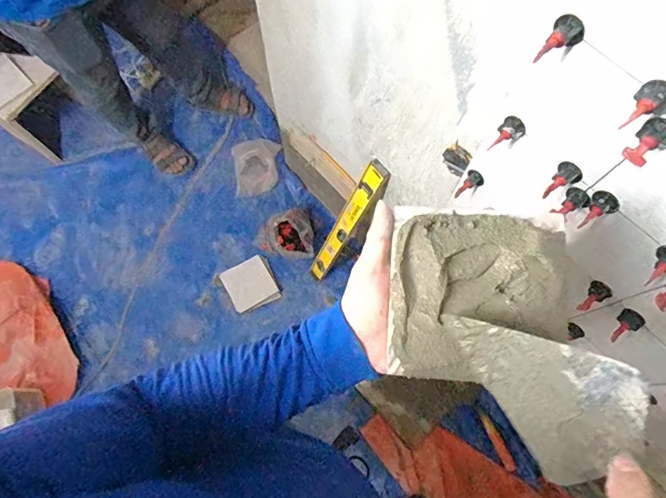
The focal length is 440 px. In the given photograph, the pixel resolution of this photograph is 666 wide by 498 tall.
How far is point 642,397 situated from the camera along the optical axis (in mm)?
253

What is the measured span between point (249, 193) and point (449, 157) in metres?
1.004

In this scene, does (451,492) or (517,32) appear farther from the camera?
(451,492)

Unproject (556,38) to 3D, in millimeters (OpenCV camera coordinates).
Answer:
(216, -204, 425)

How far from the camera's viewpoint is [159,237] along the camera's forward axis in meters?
1.581

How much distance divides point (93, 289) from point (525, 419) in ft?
5.069

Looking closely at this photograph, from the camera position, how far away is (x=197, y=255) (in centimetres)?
157.0

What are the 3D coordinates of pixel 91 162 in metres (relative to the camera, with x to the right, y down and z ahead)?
(-0.895, -0.321, 1.627)

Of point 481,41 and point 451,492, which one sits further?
point 451,492

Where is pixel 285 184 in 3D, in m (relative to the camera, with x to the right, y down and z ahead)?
(-0.171, -0.234, 1.596)

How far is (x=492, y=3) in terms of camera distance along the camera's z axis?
520 millimetres

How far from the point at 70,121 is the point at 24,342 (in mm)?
750

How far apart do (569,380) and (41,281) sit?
164.6 centimetres

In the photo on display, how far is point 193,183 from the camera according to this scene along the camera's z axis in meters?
1.645

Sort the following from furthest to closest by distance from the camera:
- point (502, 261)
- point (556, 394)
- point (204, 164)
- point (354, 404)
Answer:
1. point (204, 164)
2. point (354, 404)
3. point (502, 261)
4. point (556, 394)

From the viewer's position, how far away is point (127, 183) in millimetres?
1632

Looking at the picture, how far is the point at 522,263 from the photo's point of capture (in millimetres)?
369

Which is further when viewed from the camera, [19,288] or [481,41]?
[19,288]

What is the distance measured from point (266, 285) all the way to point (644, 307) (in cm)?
111.0

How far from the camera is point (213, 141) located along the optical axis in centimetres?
166.9

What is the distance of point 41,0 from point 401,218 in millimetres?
1045

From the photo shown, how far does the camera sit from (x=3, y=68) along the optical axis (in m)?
1.407

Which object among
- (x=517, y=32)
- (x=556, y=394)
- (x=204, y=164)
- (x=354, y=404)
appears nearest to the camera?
(x=556, y=394)
